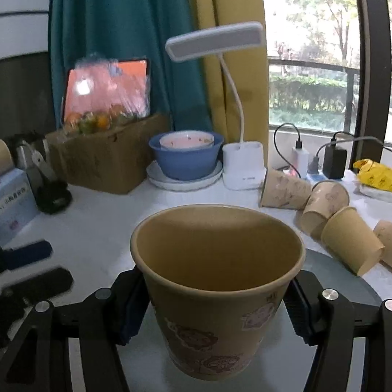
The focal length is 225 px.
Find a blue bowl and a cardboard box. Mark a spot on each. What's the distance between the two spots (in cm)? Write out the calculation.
Blue bowl: at (187, 157), depth ≈ 43.4 cm
Cardboard box: at (110, 157), depth ≈ 40.1 cm
Gap in the image plane ≈ 14.9 cm
Depth gap = 43.4 − 40.1 = 3.3 cm
Straight-line distance = √(gap in the image plane² + depth gap²) = √(14.9² + 3.3²) = 15.3 cm
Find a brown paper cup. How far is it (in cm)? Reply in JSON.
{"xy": [217, 280], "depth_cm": 12.6}
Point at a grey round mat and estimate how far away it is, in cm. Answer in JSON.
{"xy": [339, 280], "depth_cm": 24.1}
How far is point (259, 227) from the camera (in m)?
0.110
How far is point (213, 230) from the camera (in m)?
0.118
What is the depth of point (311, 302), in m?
0.074
